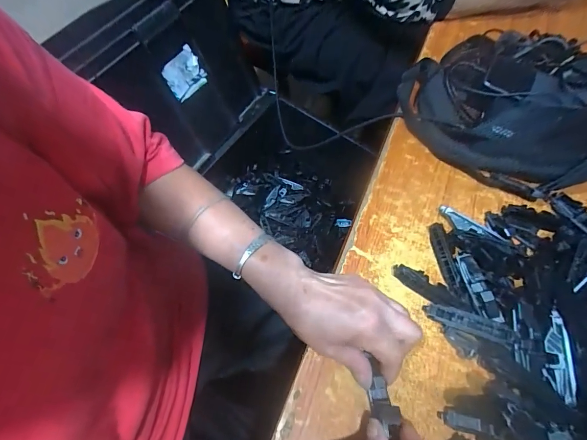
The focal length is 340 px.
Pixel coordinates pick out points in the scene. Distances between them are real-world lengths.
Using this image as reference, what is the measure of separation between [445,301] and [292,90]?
67.7cm

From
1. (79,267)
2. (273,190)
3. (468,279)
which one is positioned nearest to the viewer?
(79,267)

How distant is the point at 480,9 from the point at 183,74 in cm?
54.7

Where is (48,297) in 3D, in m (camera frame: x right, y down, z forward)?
(-0.159, 0.050, 0.203)

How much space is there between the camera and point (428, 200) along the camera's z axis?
0.439m

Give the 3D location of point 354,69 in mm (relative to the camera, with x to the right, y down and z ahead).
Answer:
(130, -331, 751)

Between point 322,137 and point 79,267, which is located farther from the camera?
point 322,137

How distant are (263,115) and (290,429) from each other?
0.750 meters

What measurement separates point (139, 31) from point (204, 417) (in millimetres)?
630

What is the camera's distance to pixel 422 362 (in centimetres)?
35.7

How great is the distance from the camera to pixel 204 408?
420mm

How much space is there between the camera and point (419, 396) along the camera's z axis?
342 mm

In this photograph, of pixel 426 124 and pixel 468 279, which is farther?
pixel 426 124

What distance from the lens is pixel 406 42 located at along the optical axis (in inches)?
25.05

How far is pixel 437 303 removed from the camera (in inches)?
14.72

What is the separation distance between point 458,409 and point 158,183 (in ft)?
1.191

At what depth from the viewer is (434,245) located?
408mm

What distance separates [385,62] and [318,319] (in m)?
0.595

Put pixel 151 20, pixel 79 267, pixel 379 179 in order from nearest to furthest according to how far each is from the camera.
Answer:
1. pixel 79 267
2. pixel 379 179
3. pixel 151 20

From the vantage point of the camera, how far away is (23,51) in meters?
0.194

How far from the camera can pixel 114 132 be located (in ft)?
0.915

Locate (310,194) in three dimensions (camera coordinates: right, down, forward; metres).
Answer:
(0.041, -0.069, 0.892)

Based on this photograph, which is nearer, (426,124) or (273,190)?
(426,124)
